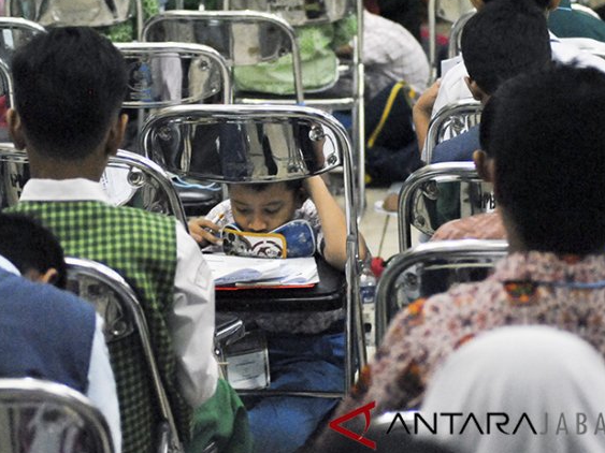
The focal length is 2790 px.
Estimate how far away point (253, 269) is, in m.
4.80
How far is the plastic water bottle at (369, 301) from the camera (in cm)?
619.5
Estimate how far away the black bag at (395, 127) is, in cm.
891.4
